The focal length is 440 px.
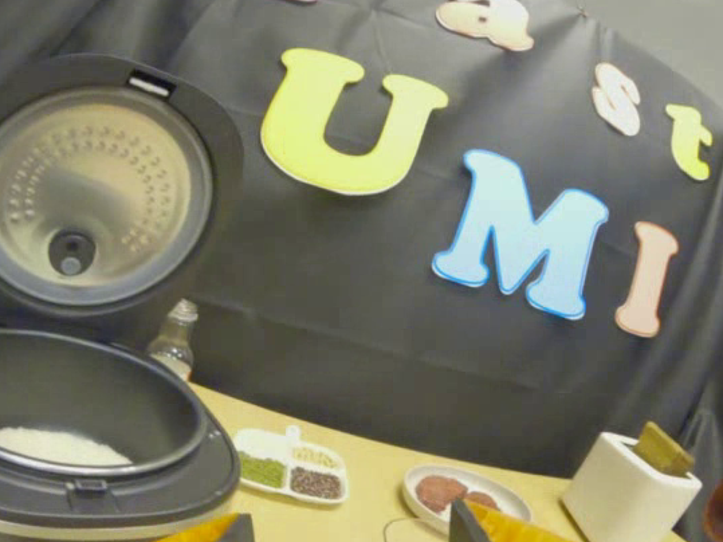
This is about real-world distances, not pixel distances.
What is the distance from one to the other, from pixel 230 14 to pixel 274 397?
3.173 ft

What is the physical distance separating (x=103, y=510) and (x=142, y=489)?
0.113 feet

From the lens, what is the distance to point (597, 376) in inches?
34.73

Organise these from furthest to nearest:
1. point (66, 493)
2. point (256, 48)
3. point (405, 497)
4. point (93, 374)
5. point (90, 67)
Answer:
point (256, 48) → point (405, 497) → point (93, 374) → point (90, 67) → point (66, 493)

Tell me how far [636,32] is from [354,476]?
4.611ft

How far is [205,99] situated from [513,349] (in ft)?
2.59

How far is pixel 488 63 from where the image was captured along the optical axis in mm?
838

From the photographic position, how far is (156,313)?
39.9 cm

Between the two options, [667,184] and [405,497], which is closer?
[405,497]

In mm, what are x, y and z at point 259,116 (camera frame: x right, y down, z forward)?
(-200, -356, 794)

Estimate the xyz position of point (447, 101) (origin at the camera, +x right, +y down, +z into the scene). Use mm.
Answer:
(182, -411, 835)

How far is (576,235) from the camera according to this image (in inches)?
33.56

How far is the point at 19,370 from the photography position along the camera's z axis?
28.1cm

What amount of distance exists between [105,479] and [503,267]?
2.659 feet

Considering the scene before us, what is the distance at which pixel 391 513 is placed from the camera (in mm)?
497

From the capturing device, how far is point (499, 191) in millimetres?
839

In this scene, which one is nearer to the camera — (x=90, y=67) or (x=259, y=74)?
(x=90, y=67)

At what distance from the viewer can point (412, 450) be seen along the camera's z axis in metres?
0.85

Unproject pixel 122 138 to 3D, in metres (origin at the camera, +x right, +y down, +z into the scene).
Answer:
(-0.195, -0.129, 0.301)

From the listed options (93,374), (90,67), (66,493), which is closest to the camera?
(66,493)

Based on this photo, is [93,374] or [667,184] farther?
[667,184]

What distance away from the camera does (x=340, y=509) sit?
477 millimetres

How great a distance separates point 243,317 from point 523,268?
1.894 feet
